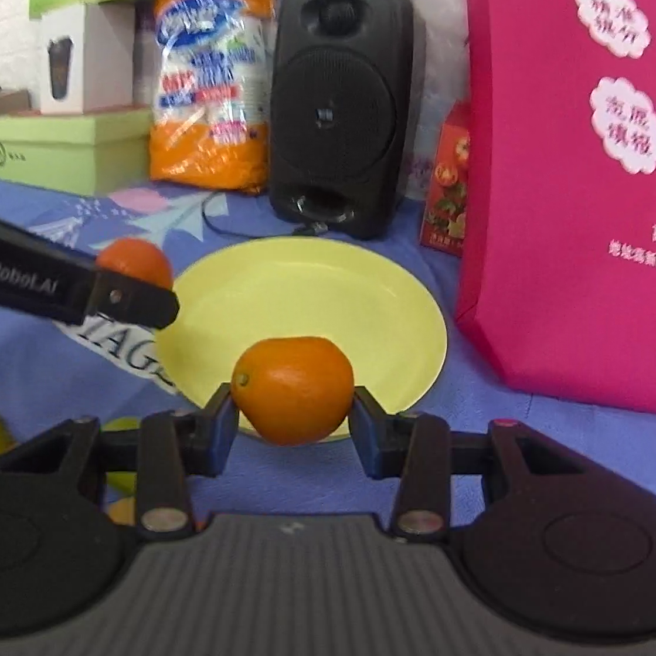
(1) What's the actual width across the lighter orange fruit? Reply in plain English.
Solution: In reality, the lighter orange fruit is 3.6 cm wide.
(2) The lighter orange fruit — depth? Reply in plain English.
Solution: Seen from the camera, the lighter orange fruit lies at a depth of 11.9 cm.
